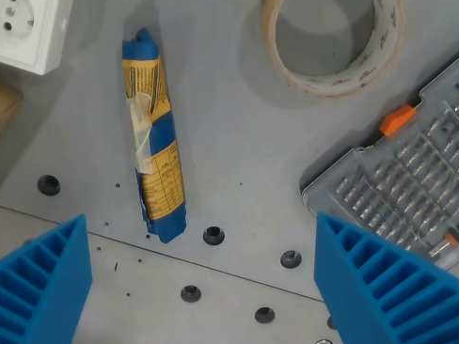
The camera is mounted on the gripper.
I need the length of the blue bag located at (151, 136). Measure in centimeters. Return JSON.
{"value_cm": 15.5}

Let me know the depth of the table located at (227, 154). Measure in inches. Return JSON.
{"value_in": 17.6}

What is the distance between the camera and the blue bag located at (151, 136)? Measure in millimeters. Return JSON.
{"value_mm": 406}

